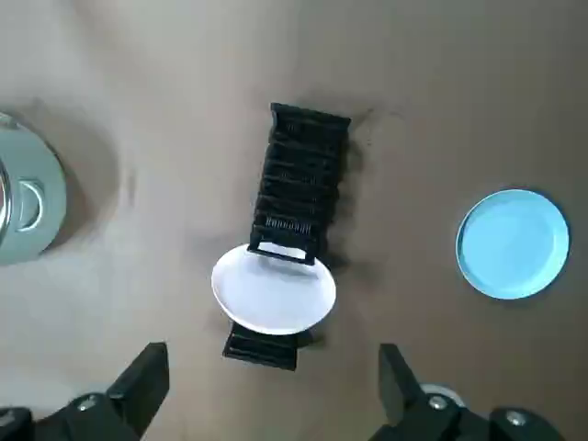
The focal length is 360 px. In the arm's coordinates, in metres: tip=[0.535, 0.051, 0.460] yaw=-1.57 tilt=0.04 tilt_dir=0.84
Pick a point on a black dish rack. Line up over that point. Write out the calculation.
Black dish rack: pixel (303, 169)
Where the gripper would land: (299, 233)
Offset right in the image: about 0.008 m
Offset up in the image: about 0.102 m
Image right, in the arm's axes = (cos(yaw), sin(yaw)) = (cos(-1.57), sin(-1.57)) = (0.001, -1.000)
Image up, in the arm's axes = (-sin(yaw), cos(yaw)) = (1.000, 0.001)
Move = offset right * image right + offset up * image up = 0.008 * (0.001, -1.000) + 0.102 * (1.000, 0.001) = (0.102, -0.008) m
Goal = tip + move = (0.535, 0.051) + (0.102, -0.008) = (0.637, 0.043) m
Distance to move = sqrt(0.102^2 + (-0.008)^2) = 0.102 m
Lined up before moving (within 0.02 m)? 0.102 >= 0.02, so no
